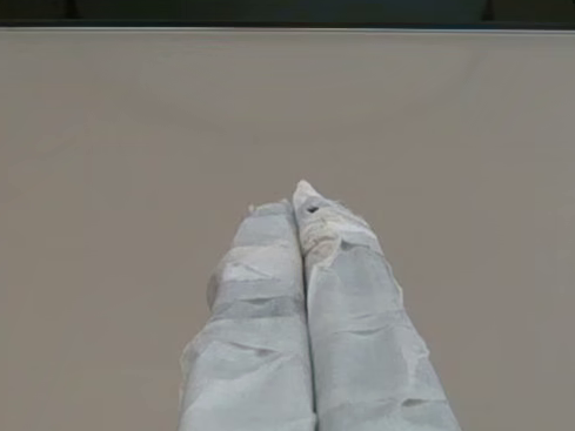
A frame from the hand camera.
- Which is at a greater distance from the camera, the spot at pixel (568, 24) or the spot at pixel (149, 411)?
- The spot at pixel (568, 24).
- Determine whether the spot at pixel (565, 240) is positioned farther from the camera than the spot at pixel (273, 19). Reply YES or NO.
- NO.
- Give me the difference in range between the spot at pixel (483, 81) and the spot at pixel (526, 224), the first being farther.
- 56 mm.
- Estimate the distance between the camera and the spot at pixel (398, 18).
- 391 mm.
